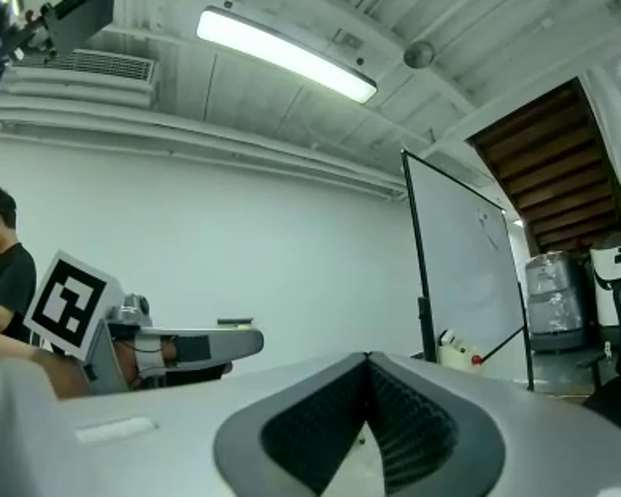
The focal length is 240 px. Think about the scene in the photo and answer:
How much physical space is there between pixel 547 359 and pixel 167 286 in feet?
11.654

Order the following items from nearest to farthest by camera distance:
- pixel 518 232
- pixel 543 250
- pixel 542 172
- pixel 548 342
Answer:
pixel 548 342, pixel 542 172, pixel 543 250, pixel 518 232

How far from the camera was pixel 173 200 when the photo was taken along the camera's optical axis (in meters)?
2.149

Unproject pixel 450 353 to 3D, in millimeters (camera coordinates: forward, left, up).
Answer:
(620, -412, -331)

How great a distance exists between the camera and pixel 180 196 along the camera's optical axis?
2183 mm

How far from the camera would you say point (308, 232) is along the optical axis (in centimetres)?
262.9

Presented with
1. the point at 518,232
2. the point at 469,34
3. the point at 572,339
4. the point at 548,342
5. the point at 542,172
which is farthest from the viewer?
the point at 518,232

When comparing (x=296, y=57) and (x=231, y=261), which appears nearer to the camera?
(x=296, y=57)

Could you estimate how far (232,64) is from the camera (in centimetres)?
160.3

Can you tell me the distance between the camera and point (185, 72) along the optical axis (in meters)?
1.641

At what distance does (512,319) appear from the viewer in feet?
3.428

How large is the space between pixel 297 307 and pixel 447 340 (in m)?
1.800

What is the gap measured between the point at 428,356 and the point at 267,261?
73.85 inches

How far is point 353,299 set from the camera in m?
2.616

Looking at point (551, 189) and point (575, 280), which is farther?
point (551, 189)

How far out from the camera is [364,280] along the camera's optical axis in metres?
2.751

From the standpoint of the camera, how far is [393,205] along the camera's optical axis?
3.341 meters

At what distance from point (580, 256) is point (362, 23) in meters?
3.364

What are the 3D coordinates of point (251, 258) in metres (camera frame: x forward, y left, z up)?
(2.306, 0.556, -0.091)

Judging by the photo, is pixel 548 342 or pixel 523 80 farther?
pixel 548 342

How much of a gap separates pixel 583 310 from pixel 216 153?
411.4cm

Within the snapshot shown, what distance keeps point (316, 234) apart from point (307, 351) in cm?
122.8

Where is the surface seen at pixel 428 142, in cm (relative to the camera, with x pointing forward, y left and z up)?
(209.8, -115.6, 109.3)
